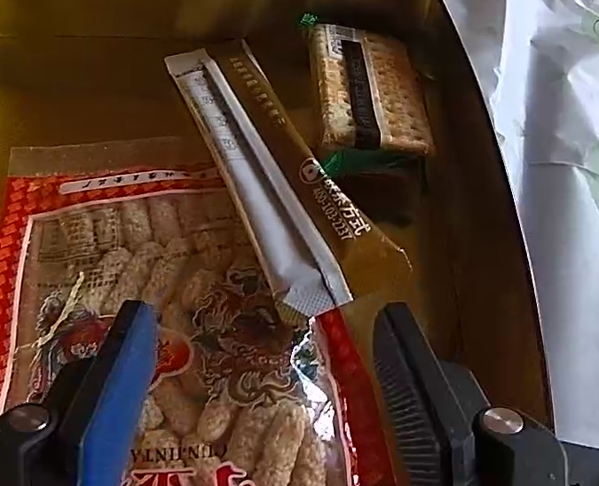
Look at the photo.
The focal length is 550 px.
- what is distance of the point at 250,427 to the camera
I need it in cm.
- 16.3 cm
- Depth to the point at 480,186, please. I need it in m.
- 0.203 m
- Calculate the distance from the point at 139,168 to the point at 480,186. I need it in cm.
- 13.9 cm
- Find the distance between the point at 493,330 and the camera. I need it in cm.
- 18.6 cm
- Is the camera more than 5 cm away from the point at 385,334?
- Yes
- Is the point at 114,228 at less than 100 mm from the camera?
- No
